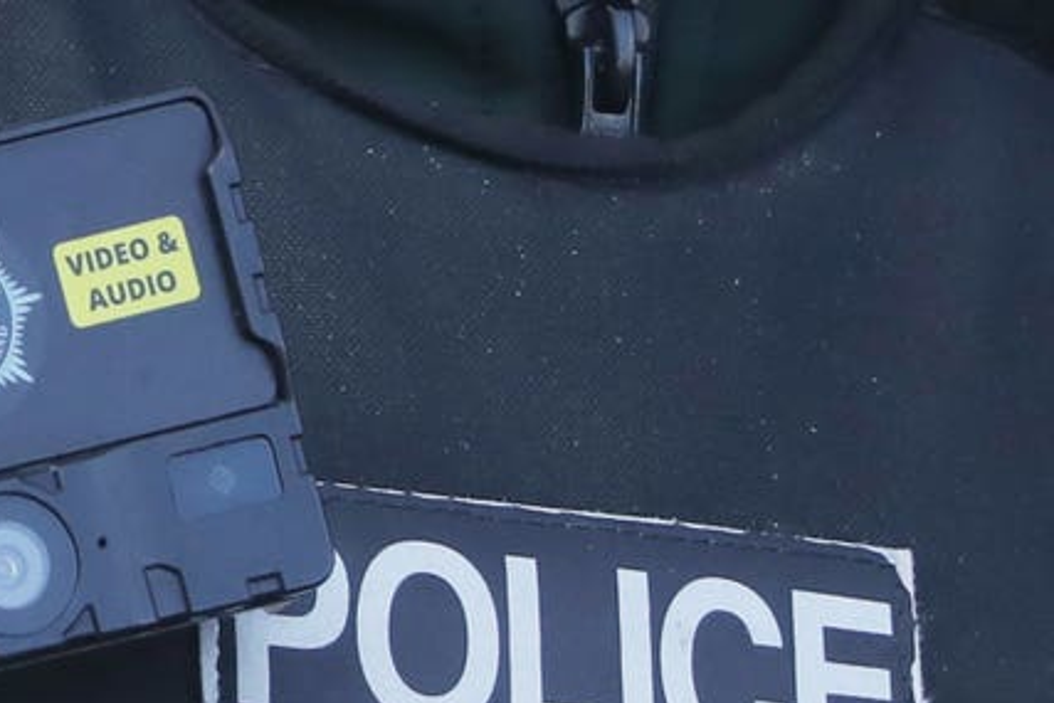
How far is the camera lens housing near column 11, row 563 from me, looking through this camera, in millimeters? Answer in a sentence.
From where the picture was taken, the camera lens housing near column 11, row 563 is about 623 mm away.
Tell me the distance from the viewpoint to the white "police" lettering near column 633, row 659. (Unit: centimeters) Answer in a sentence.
From the viewpoint of this photo, the white "police" lettering near column 633, row 659 is 68.7 cm away.
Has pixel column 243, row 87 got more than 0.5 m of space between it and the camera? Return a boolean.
True
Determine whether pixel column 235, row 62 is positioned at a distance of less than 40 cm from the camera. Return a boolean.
False
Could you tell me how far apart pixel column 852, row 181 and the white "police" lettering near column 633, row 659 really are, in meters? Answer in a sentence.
The white "police" lettering near column 633, row 659 lies at a distance from pixel column 852, row 181 of about 0.092 m.
